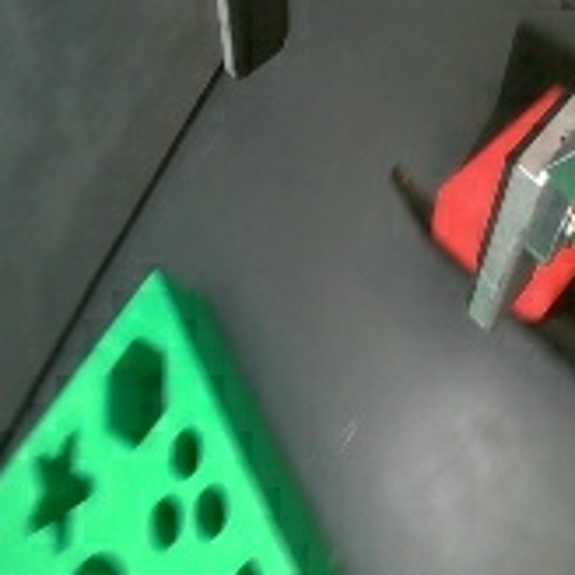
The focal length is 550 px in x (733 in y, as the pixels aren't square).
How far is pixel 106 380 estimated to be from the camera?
1.230 ft

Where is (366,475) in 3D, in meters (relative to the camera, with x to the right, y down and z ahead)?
(0.048, 0.085, 0.331)

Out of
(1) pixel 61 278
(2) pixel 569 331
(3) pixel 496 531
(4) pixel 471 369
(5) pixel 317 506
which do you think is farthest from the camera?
(1) pixel 61 278

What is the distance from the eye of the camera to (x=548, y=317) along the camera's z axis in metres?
0.24

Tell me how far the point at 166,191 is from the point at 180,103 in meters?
0.05

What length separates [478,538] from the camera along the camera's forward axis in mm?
294

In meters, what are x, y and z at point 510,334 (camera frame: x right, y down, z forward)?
(0.128, 0.020, 0.307)

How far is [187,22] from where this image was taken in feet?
1.42

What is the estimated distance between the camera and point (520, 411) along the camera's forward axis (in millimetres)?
296

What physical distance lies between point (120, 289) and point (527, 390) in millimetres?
314

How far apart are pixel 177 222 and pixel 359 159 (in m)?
0.15

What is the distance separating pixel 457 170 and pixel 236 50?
0.22m

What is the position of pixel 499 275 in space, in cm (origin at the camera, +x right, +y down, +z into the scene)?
(4.8, -0.2, 12.1)

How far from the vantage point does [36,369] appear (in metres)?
0.47

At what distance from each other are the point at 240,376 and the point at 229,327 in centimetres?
3.0

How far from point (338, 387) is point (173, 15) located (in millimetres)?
254

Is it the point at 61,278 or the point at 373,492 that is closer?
the point at 373,492

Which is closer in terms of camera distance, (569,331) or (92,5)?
(569,331)

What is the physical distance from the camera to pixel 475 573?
11.48 inches

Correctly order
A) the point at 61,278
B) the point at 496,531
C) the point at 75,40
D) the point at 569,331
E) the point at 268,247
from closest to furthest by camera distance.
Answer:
1. the point at 569,331
2. the point at 496,531
3. the point at 268,247
4. the point at 75,40
5. the point at 61,278

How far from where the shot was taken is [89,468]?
0.37 m

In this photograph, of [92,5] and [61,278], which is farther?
[61,278]

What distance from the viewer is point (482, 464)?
0.30 m
